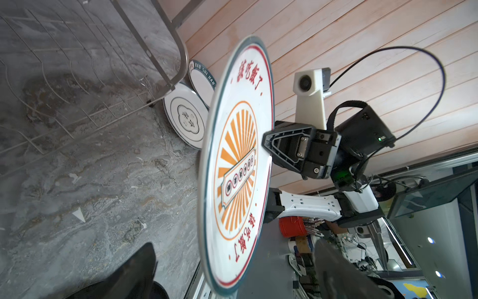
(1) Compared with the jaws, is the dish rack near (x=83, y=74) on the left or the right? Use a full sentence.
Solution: To grasp the dish rack near (x=83, y=74), the jaws have to slide left.
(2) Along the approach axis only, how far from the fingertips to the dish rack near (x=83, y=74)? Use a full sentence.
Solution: To be level with the dish rack near (x=83, y=74), the gripper must still advance 26.2 cm.
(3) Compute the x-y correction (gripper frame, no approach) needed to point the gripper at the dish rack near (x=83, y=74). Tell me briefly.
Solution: Shift 25.8 cm left and 7.4 cm up.
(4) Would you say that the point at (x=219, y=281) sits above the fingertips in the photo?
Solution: No.
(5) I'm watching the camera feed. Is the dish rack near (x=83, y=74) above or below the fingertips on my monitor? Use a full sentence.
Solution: In the photo, the dish rack near (x=83, y=74) is above the fingertips.
